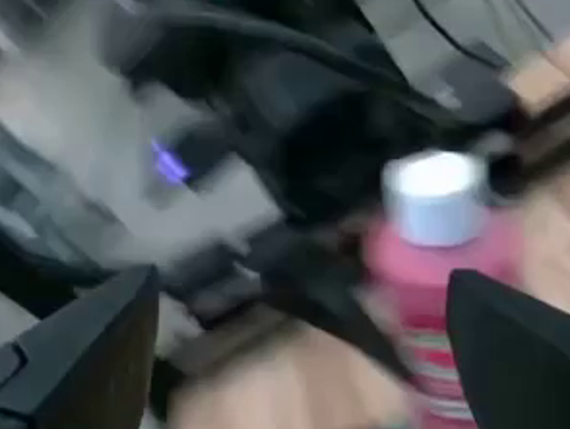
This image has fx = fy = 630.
- required jaw opening for the cap: 3.2 centimeters.
- the bottle seen at <441, 233> distance from the cap seen at <435, 179>: 1.8 centimeters.
- the bottle depth estimate: 20.8 centimeters.
- sensor-to-cap distance: 20.8 centimeters.
